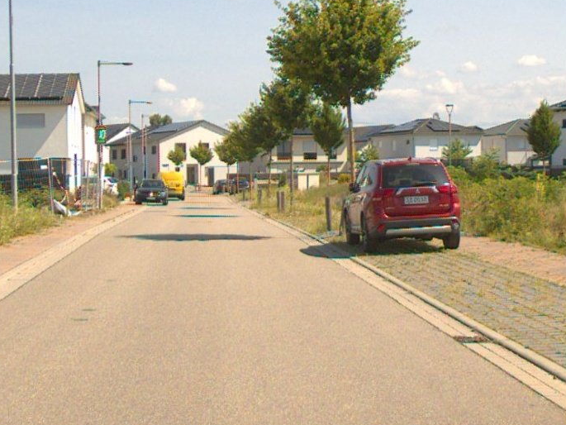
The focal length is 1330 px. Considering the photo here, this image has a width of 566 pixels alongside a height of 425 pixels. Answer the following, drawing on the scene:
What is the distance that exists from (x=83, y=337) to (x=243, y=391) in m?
3.55

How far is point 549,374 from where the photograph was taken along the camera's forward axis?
10.4 m

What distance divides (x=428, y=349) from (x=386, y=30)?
19561 mm

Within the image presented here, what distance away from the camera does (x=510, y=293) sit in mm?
16303

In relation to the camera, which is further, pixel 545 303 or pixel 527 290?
pixel 527 290

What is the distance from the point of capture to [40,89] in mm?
78913

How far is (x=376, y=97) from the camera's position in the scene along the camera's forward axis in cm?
3141

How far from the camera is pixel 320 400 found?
9.14m

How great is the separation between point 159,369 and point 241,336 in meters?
2.21

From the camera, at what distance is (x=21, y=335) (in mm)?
12615

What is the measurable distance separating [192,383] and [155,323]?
12.5 feet

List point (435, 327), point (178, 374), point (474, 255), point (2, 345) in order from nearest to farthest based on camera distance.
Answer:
point (178, 374), point (2, 345), point (435, 327), point (474, 255)

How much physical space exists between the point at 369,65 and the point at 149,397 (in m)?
21.9

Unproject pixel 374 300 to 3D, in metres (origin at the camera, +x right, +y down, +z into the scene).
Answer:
(1.12, 1.02, 16.27)

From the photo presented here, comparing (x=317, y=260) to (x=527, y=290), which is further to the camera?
(x=317, y=260)

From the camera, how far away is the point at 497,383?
32.6 ft

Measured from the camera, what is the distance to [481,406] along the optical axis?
8901mm

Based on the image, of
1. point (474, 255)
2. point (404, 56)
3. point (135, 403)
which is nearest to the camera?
point (135, 403)

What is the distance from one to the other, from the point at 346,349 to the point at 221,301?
443 cm

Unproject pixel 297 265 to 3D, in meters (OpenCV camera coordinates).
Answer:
(0.25, 0.84, 22.16)

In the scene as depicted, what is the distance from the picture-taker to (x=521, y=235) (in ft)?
86.4

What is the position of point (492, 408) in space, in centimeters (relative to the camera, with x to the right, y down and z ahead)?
(139, 123, 886)

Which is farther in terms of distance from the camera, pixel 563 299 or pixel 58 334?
pixel 563 299
